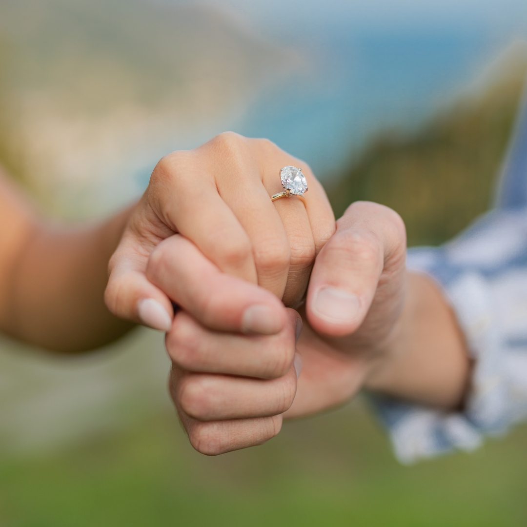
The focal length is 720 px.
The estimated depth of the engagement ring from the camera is 28.8 centimeters.
